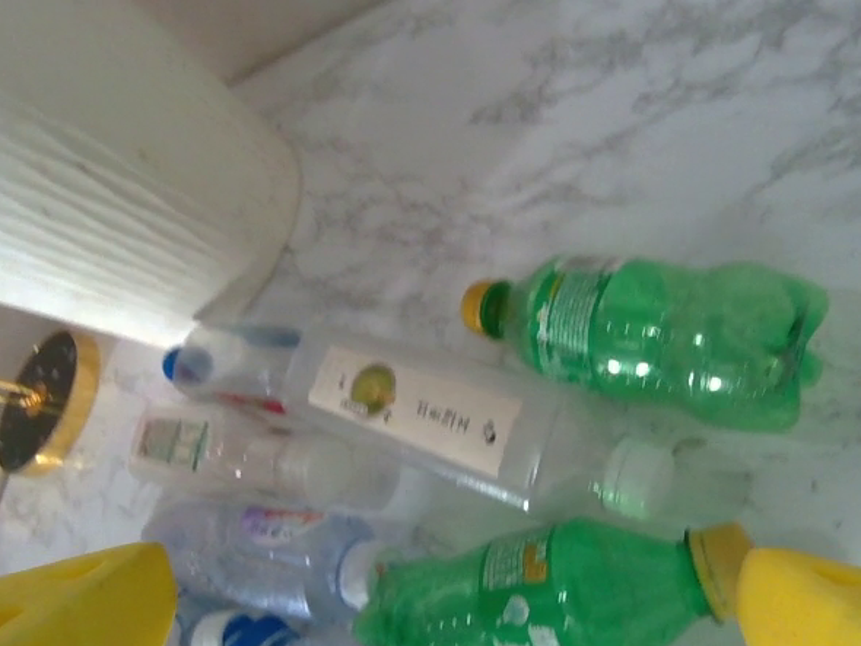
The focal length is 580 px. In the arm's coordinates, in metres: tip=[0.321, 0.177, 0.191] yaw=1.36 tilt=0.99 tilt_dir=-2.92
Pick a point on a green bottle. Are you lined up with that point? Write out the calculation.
Green bottle: pixel (540, 619)
Spot straight below the gripper: (668, 599)
Error right in the image ≈ -0.040 m
Error up in the image ≈ -0.006 m
Image right, in the arm's axes = (cos(yaw), sin(yaw)) = (cos(1.36), sin(1.36)) = (0.209, 0.978)
Image up, in the arm's axes = (-sin(yaw), cos(yaw)) = (-0.978, 0.209)
Move = error right * image right + error up * image up = -0.040 * (0.209, 0.978) + (-0.006) * (-0.978, 0.209) = (-0.002, -0.040) m
New position = tip + move = (0.321, 0.177) + (-0.002, -0.040) = (0.319, 0.137) m
Distance to move = sqrt((-0.002)^2 + (-0.040)^2) = 0.040 m
Lined up (within 0.02 m)? 0.040 >= 0.02, so no
